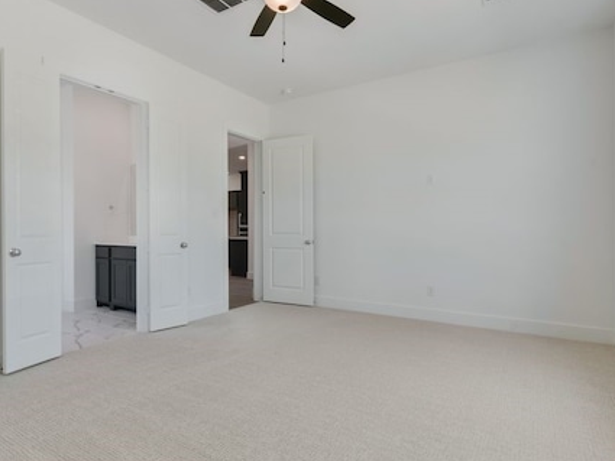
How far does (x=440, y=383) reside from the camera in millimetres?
2935

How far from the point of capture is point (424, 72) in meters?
4.89

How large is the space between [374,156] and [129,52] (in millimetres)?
3153

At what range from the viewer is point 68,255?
4.98 m

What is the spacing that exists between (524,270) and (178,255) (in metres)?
3.79

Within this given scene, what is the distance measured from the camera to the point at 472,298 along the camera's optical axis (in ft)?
15.4

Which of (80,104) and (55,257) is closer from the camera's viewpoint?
(55,257)

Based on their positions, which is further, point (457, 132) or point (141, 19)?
point (457, 132)

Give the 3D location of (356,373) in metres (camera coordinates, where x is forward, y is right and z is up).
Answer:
(3.08, 0.36, -1.09)

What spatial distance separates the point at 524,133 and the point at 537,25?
3.44 ft

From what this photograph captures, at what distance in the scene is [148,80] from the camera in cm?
412

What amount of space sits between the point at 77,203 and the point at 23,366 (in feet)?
9.72

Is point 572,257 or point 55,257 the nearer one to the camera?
point 55,257

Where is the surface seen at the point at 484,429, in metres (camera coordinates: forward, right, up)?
(2.28, 0.96, -1.10)

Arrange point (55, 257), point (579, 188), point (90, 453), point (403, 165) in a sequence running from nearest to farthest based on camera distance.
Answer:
point (90, 453) → point (55, 257) → point (579, 188) → point (403, 165)

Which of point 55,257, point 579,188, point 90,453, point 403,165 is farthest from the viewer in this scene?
point 403,165

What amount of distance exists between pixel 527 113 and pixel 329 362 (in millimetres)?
3341

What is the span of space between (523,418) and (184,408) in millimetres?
2014

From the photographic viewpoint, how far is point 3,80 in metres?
2.77

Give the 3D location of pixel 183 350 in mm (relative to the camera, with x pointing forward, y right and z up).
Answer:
(3528, -1145, -1090)

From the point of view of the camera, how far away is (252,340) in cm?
390

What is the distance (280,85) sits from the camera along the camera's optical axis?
525 centimetres

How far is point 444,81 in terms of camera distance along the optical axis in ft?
15.6
